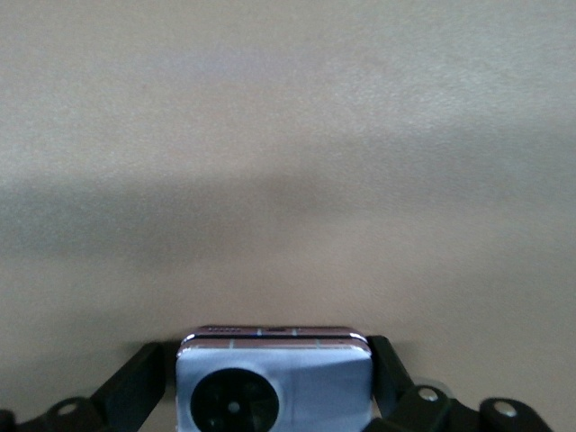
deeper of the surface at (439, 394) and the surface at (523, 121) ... surface at (523, 121)
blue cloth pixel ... not found
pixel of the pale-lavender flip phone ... (274, 385)
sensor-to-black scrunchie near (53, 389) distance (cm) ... not in frame
